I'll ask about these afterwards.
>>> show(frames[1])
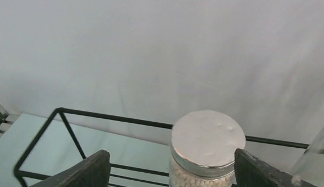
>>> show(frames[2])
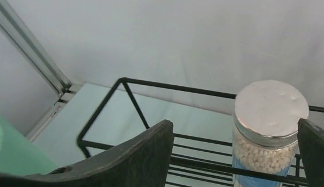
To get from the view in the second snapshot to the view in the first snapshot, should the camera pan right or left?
Right.
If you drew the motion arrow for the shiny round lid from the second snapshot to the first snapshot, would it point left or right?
Left.
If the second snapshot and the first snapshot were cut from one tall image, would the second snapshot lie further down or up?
Down.
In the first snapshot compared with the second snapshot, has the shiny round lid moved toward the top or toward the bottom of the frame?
Toward the bottom.
